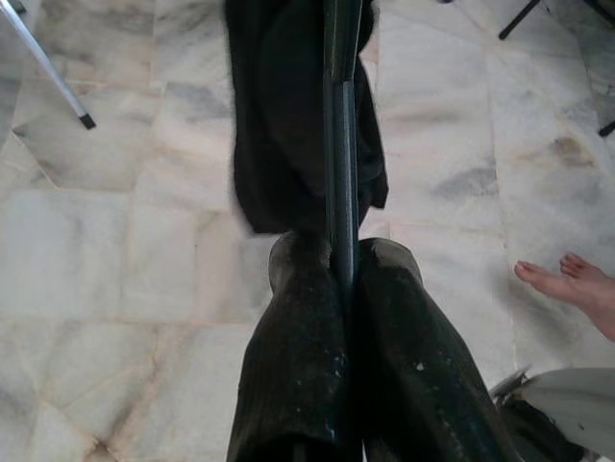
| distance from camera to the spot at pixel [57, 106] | 925 mm |
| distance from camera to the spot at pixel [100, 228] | 824 mm |
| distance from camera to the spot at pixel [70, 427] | 683 mm |
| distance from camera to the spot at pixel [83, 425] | 685 mm |
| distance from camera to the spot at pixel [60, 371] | 714 mm |
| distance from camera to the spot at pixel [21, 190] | 842 mm |
